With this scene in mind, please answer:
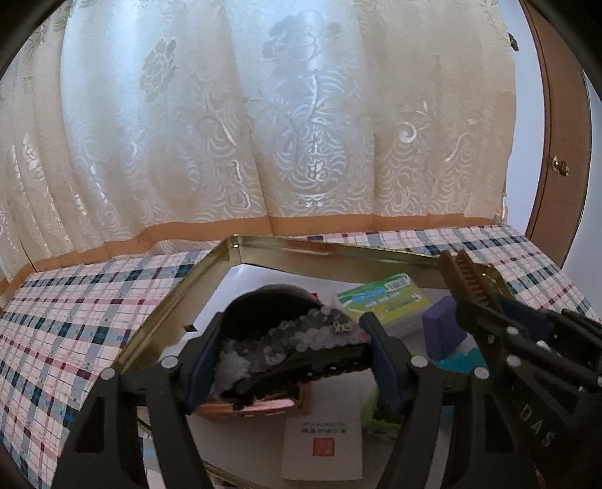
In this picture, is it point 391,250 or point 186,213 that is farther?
point 186,213

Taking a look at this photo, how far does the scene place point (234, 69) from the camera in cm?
18.6

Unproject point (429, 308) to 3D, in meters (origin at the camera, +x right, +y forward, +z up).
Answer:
(0.108, 0.158, -0.041)

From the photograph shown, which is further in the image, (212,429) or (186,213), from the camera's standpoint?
(186,213)

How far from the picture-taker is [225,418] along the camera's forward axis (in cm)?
11.5

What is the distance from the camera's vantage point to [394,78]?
208 millimetres

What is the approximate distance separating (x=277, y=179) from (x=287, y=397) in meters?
0.249

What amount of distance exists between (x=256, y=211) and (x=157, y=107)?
0.665 feet

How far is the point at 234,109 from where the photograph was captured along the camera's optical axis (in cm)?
21.3

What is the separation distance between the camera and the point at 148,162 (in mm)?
255

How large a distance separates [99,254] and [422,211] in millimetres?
546

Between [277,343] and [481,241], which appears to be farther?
[481,241]

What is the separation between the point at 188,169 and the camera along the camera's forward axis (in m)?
0.258

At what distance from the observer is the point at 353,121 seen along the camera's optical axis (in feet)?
0.758

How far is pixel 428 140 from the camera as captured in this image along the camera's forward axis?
251mm

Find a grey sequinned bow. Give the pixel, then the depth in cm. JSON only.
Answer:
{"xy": [297, 338], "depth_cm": 9.1}

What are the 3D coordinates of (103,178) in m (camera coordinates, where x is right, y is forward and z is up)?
(-0.268, 0.226, 0.111)

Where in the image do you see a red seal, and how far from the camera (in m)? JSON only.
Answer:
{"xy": [323, 447], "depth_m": 0.087}

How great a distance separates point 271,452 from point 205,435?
0.048 m
